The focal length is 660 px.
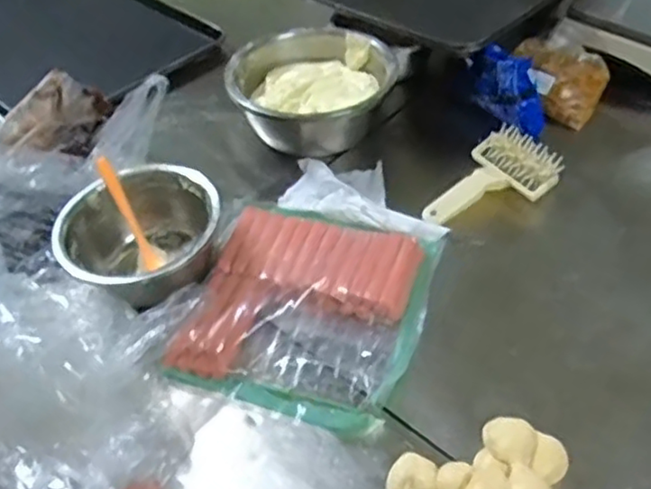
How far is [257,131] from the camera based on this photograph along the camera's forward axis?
0.977 metres

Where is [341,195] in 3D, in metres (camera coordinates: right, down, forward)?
(0.021, -0.065, 0.874)

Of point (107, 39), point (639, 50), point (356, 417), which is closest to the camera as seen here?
point (356, 417)

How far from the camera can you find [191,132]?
1.026 meters

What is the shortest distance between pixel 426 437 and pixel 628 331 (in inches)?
10.28

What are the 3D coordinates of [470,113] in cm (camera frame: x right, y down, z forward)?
(23.7, -21.5, 107.9)

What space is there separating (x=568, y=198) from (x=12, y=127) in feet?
2.552

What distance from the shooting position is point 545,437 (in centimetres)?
62.4

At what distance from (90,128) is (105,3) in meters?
0.471

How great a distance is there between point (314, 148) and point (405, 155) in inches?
9.39

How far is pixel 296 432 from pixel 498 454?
0.656ft

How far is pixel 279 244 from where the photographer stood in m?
0.801

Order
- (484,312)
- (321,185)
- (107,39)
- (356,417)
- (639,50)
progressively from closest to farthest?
(356,417), (484,312), (321,185), (639,50), (107,39)

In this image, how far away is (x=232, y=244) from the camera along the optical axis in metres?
0.809

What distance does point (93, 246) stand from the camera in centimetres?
79.5

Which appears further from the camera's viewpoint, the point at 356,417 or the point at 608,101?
the point at 608,101

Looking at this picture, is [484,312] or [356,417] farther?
[484,312]

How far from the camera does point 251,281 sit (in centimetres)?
77.0

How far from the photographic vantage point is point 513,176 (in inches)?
35.53

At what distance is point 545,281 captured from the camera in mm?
793

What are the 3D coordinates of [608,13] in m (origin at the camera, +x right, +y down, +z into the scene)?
(0.489, -0.400, 1.140)

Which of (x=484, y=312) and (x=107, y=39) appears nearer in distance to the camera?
(x=484, y=312)

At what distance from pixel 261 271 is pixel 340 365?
0.494 ft
